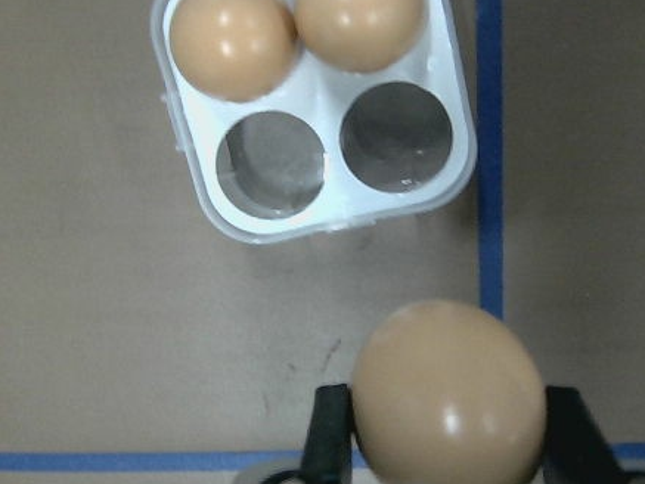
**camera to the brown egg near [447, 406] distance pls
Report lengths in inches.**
Estimated at 5.2 in.

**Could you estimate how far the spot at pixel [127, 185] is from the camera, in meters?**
Around 0.291 m.

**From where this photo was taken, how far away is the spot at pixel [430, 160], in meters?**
Its depth is about 0.258 m.

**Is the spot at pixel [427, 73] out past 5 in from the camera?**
Yes

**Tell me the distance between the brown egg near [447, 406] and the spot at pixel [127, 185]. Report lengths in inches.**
I get 7.8 in.

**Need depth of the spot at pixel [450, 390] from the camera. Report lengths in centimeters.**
Maybe 13.5 cm.

